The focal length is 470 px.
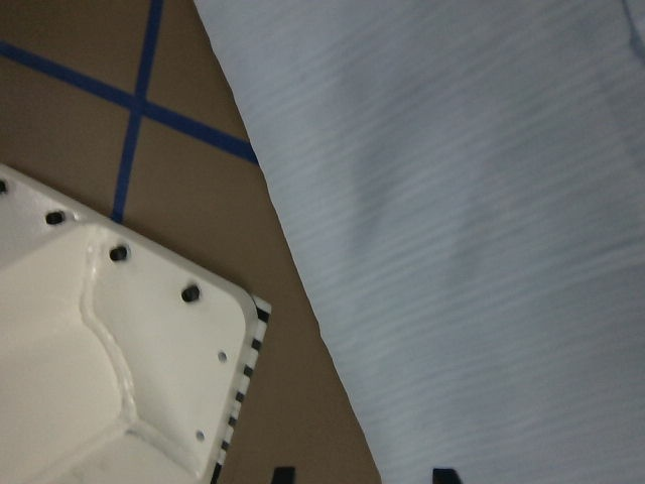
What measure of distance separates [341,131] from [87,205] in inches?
7.71

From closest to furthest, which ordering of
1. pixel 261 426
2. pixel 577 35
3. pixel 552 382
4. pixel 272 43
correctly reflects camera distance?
pixel 577 35 < pixel 552 382 < pixel 272 43 < pixel 261 426

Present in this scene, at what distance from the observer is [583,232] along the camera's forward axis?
8.20 inches

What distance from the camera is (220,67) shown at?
26.5 cm

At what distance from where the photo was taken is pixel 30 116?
0.33 m

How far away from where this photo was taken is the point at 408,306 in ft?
0.80

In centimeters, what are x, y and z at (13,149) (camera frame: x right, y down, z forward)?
(-23.1, -6.8, 34.5)

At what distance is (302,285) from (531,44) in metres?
0.17

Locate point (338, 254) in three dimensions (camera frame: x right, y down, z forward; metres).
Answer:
(0.008, 0.008, 0.252)

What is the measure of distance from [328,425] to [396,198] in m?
0.14

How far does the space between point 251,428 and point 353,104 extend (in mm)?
210

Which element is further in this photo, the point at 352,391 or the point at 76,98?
the point at 76,98

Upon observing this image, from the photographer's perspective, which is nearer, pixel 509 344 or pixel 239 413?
pixel 509 344

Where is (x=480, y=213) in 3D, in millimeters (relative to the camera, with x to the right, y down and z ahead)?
(75, -13, 222)

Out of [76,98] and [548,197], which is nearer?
[548,197]

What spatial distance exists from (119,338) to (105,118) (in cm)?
15.4

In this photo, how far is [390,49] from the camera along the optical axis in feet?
0.75

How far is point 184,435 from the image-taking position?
1.071ft

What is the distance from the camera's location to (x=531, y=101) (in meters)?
0.21

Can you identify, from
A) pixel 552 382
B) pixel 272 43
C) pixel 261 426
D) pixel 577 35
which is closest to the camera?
pixel 577 35

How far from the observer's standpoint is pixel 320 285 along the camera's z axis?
0.855 ft

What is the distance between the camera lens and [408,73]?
0.740ft

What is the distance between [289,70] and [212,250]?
117mm
